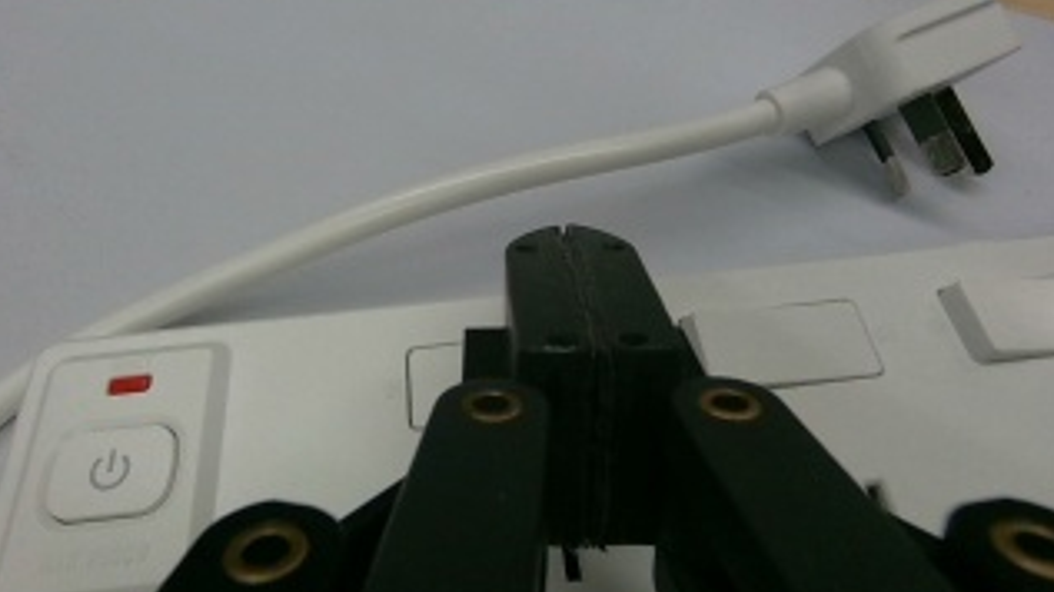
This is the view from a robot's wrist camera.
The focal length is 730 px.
Operator: If a detector's box slid from the white power strip onto the power button at (111, 467) by mistake, did it slide left or right?
Robot: Left.
Operator: Viewing this photo on a small screen that starts at the top and scrolls down, which of the power button at (111, 467) or the white power strip comes into view last?
Robot: The power button.
Operator: Would the white power strip have to move rightward in the picture to reach its centre?
Robot: No.
